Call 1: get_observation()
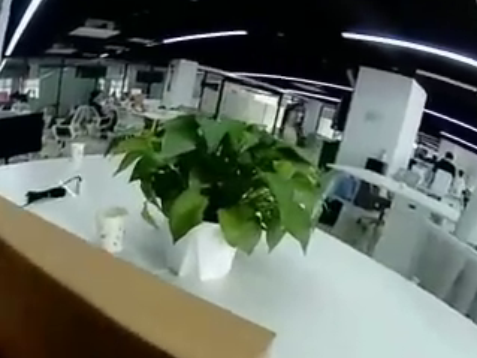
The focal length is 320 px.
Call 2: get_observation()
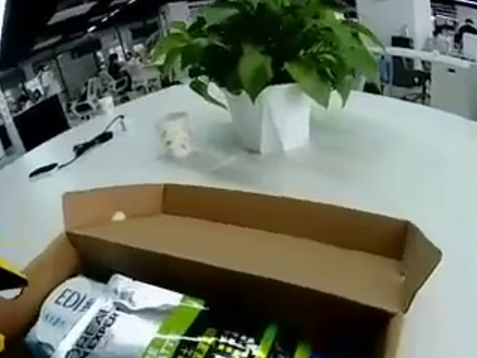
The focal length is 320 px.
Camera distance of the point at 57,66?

The point at 57,66 sits about 5.40 meters away.

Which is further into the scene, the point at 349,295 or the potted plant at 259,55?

the potted plant at 259,55

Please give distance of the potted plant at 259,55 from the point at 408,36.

About 5.16 meters, straight-line.

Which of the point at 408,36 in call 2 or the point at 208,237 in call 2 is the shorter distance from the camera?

That's the point at 208,237 in call 2.

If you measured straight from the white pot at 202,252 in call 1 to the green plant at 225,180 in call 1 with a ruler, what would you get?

Just about 0.14 meters.

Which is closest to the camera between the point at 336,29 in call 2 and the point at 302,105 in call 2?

The point at 336,29 in call 2 is nearer.

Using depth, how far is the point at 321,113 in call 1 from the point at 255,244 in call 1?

Around 6.15 meters.

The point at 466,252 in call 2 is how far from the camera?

0.28 meters from the camera.

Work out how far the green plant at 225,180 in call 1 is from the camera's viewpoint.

Maybe 0.50 meters.

